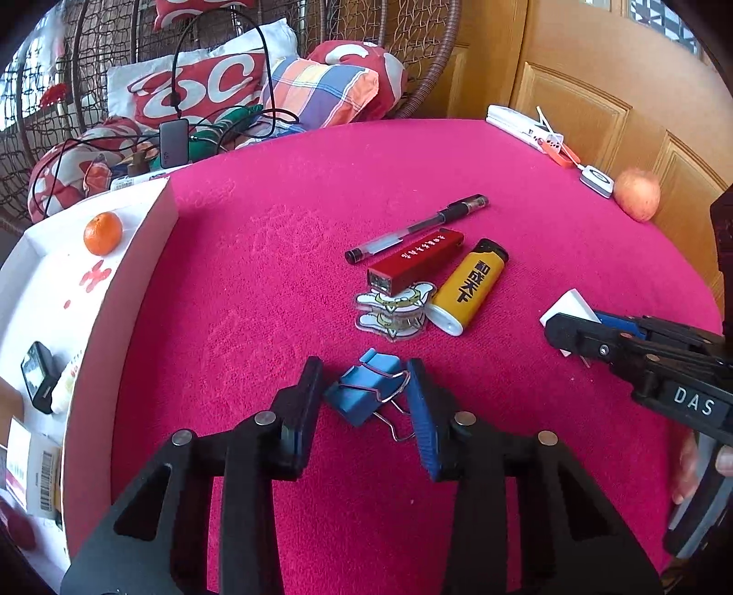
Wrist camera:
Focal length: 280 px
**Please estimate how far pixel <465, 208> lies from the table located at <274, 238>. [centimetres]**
14.8cm

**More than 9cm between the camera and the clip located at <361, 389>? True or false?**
true

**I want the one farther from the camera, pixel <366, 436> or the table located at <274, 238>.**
the table located at <274, 238>

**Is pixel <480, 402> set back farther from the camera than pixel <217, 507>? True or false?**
true

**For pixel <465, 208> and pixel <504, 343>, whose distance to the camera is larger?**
pixel <465, 208>

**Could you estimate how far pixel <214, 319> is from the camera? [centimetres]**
14.1cm

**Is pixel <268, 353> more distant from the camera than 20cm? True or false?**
false

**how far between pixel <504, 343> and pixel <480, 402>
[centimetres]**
3.9cm

